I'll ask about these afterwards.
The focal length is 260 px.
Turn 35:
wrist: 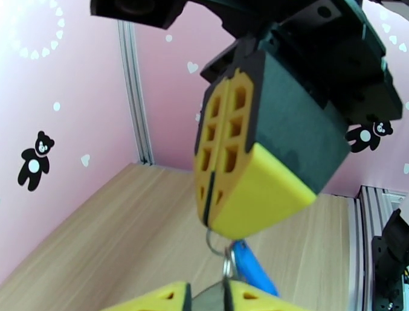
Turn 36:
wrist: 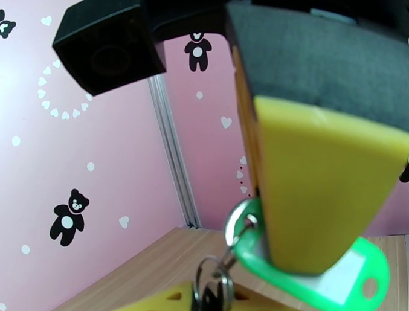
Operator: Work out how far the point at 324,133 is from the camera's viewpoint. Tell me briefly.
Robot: About 3.6 cm from the camera.
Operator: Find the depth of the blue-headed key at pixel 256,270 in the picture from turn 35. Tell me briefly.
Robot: It's about 9.7 cm away.
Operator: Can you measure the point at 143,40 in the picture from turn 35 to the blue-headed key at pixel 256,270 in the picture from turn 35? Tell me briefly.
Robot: About 77.2 cm apart.
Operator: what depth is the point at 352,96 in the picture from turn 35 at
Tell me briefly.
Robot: It's roughly 9.5 cm from the lens.
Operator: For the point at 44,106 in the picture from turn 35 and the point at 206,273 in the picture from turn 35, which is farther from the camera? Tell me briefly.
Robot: My answer is the point at 44,106 in the picture from turn 35.
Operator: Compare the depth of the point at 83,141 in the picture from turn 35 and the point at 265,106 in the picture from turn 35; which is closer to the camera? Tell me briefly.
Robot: I'd say the point at 265,106 in the picture from turn 35.
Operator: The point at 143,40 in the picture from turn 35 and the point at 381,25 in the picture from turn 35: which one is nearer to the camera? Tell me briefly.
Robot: The point at 381,25 in the picture from turn 35, I think.
